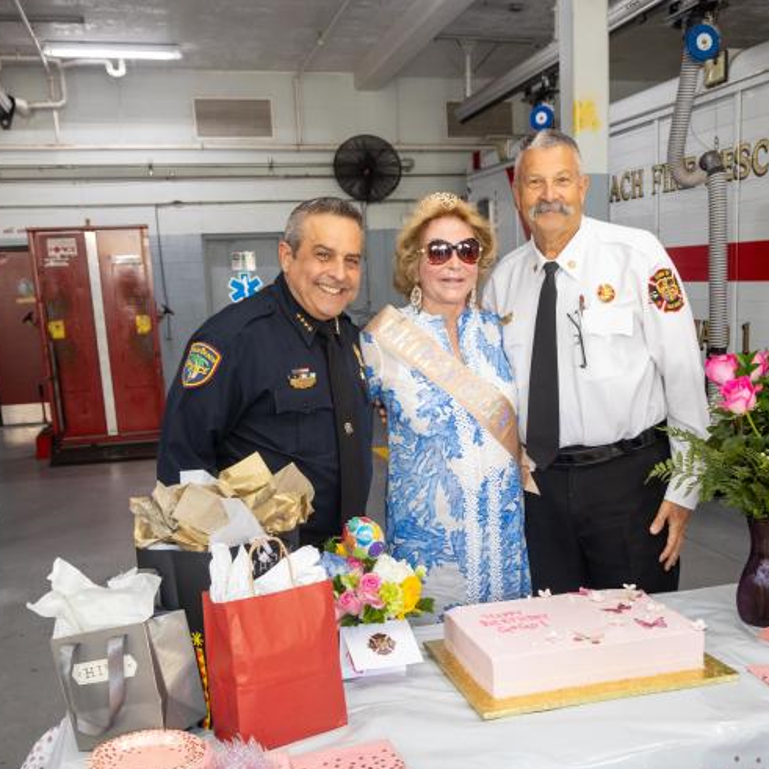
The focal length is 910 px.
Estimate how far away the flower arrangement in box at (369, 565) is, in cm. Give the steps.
Opposite edges: (326, 571), (426, 571)
Actual size ≈ 17.1 cm
Size in pixels = 426 - 326 = 100 px
Distance = focal length * actual size / size in pixels = 910 * 17.1 / 100 = 155.6 cm
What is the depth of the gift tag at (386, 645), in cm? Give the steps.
Opposite edges: (340, 654), (420, 645)
Actual size ≈ 13.7 cm
Size in pixels = sqrt((420 - 340)^2 + (654 - 645)^2) = 81 px
Distance = focal length * actual size / size in pixels = 910 * 13.7 / 81 = 153.9 cm
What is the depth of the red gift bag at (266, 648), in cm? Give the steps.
Opposite edges: (246, 547), (265, 749)
Actual size ≈ 29.2 cm
Size in pixels = sqrt((265 - 246)^2 + (749 - 547)^2) = 203 px
Distance = focal length * actual size / size in pixels = 910 * 29.2 / 203 = 130.9 cm
